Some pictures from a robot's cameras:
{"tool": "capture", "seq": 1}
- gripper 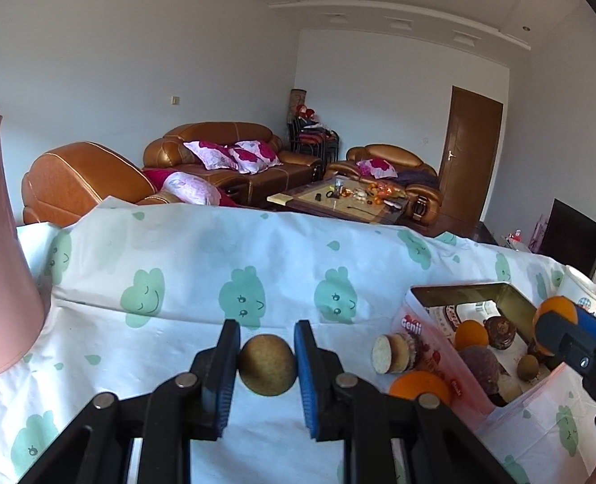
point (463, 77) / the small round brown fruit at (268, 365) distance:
4.822 m
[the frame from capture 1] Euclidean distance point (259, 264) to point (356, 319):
0.112 m
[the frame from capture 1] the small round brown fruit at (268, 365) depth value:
0.100 m
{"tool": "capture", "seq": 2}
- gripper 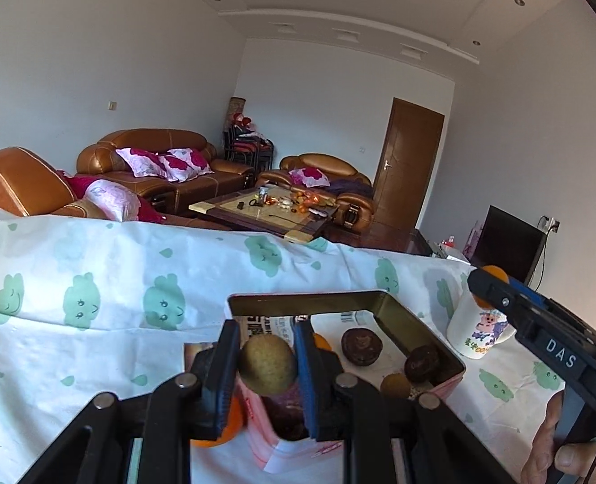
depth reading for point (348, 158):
4.200 m
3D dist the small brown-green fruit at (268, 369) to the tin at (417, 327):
0.230 m
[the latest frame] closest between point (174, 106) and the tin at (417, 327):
The tin at (417, 327)
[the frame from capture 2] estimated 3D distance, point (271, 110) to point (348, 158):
1.484 m
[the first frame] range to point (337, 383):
0.077 m
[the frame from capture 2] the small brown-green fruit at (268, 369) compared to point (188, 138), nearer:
The small brown-green fruit at (268, 369)
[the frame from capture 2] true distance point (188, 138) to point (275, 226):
2.271 m
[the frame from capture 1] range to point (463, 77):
3.128 m
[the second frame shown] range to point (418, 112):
3.777 m
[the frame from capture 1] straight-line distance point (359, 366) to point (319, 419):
0.155 m
